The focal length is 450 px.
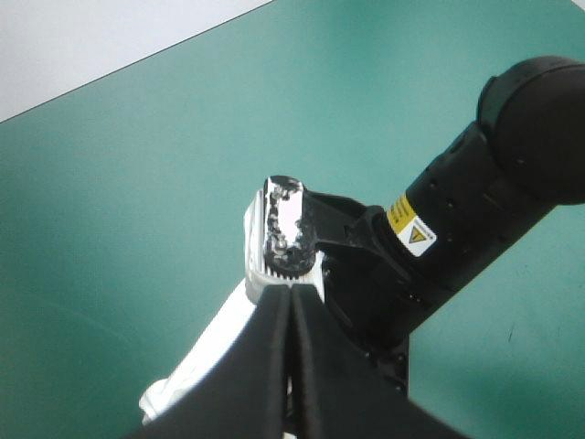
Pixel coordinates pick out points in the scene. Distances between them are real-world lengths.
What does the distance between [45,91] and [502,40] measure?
0.605 metres

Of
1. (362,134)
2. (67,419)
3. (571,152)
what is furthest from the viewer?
(362,134)

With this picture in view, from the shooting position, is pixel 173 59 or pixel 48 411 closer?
pixel 48 411

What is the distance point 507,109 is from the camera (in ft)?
0.655

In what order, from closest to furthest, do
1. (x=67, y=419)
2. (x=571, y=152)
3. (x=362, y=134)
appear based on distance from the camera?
(x=571, y=152)
(x=67, y=419)
(x=362, y=134)

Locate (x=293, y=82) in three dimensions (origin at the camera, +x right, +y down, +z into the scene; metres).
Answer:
(0.007, -0.148, 0.585)

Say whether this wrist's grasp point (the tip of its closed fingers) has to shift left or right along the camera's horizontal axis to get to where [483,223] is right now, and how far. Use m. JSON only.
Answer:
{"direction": "right", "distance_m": 0.094}

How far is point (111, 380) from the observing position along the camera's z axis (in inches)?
16.44

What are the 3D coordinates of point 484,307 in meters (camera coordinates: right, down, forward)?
(0.198, 0.112, 0.460)

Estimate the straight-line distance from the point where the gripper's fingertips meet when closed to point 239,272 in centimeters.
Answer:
35.5

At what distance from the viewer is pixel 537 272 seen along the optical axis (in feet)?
1.572

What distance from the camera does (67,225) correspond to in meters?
0.485

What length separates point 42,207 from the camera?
49.4cm

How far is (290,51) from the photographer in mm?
609

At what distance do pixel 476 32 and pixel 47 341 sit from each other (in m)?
0.645

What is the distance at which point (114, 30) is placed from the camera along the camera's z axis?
0.569 meters

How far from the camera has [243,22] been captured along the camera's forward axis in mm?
630

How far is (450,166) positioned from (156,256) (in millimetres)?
336

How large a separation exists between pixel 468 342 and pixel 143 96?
461mm

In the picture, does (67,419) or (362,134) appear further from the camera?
(362,134)

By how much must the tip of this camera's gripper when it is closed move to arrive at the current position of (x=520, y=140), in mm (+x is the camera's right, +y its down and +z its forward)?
(99, -56, 78)

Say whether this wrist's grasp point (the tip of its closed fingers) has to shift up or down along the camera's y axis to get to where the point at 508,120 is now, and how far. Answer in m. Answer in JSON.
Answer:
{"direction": "up", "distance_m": 0.065}

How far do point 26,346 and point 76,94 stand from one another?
30.0 cm

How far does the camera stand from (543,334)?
450 millimetres

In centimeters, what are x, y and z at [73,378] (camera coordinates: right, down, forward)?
(-19.7, 16.6, 41.8)

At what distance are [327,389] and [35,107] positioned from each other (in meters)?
0.592

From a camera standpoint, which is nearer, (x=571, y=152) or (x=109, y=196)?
(x=571, y=152)
